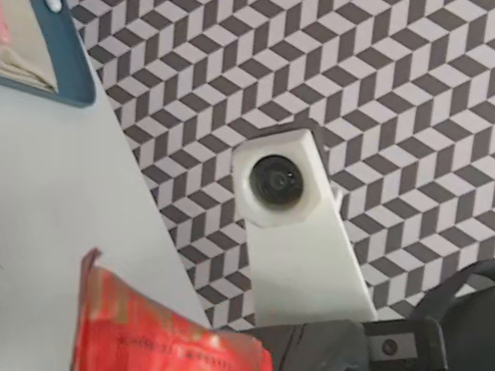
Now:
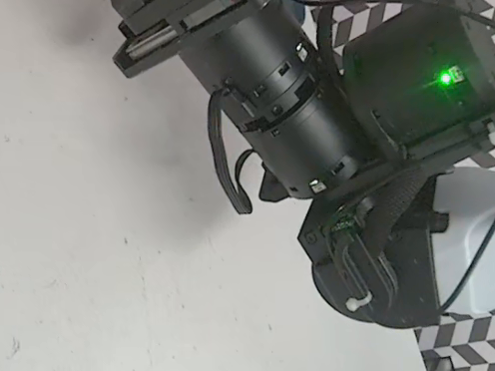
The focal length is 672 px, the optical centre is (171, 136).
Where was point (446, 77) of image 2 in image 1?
moved
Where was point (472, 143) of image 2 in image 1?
moved
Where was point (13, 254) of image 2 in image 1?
out of view
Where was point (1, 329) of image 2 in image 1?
out of view
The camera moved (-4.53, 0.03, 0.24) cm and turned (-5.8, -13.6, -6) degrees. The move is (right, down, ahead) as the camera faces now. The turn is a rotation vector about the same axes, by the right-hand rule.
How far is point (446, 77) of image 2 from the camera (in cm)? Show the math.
Same point in image 1: it moved, so can't triangulate
Depth by eye ≈ 29.7 cm
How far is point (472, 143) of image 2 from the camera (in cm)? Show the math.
Same point in image 1: it moved, so can't triangulate
Depth by eye ≈ 30.9 cm
